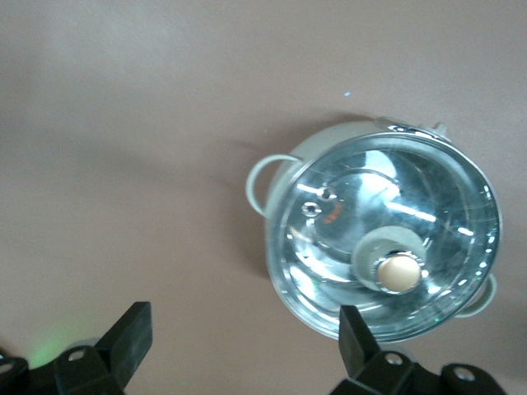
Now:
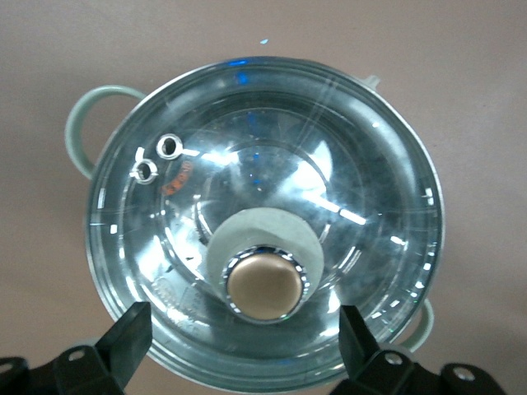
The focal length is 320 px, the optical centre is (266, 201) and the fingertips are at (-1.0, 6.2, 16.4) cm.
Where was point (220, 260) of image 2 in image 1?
[366, 261]
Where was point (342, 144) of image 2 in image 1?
[414, 168]
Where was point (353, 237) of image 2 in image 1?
[427, 231]
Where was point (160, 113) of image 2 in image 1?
[313, 172]
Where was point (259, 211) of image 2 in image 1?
[385, 228]
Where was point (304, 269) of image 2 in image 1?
[420, 261]
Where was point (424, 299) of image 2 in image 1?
[489, 274]
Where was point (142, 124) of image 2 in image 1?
[304, 180]
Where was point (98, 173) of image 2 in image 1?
[278, 215]
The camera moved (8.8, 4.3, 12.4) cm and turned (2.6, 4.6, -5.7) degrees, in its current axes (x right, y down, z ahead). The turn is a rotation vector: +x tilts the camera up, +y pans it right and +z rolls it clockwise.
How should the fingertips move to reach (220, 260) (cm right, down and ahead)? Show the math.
Same point in image 1: (366, 261)
Lens distortion: small
Without the rotation = (366, 261) rotated by (-2.6, -4.6, 5.7) degrees = (332, 283)
Disparity in x = 332 - 220 = 112 px
Pixels from centre = 332 - 266 = 66 px
Depth = (focal length × move right - pixels from centre × move ahead) / disparity = (320 × 8.8 - 66 × 12.4) / 112 = (2816 - 818.4) / 112 = 1997.6 / 112 = 17.8 cm
Right of the camera = (x - centre x) × depth / focal length = (220 - 266) × 17.8 / 320 = -2.6 cm
Down from the camera = (y - centre y) × depth / focal length = (260 - 201) × 17.8 / 320 = 3.3 cm
Offset = (right, down, depth) - fingertips = (-2.6, 3.3, 17.8) - (-1.0, 6.2, 16.4) = (-1.6, -2.9, 1.4) cm
Would the fingertips close on that exact spot? no
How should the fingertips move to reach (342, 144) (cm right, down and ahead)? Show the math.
Same point in image 1: (414, 168)
Lens distortion: small
Without the rotation = (414, 168) rotated by (-2.6, -4.6, 5.7) degrees = (385, 197)
Disparity in y = 197 - 144 = 53 px
Pixels from centre = 197 - 201 = -4 px
Depth = (focal length × move down - pixels from centre × move ahead) / disparity = (320 × 4.3 - (-4) × 12.4) / 53 = (1376 - (-49.6)) / 53 = 1425.6 / 53 = 26.9 cm
Right of the camera = (x - centre x) × depth / focal length = (342 - 266) × 26.9 / 320 = 6.4 cm
Down from the camera = (y - centre y) × depth / focal length = (144 - 201) × 26.9 / 320 = -4.8 cm
Offset = (right, down, depth) - fingertips = (6.4, -4.8, 26.9) - (-1.0, 6.2, 16.4) = (7.4, -11.0, 10.5) cm
Would the fingertips close on that exact spot? no
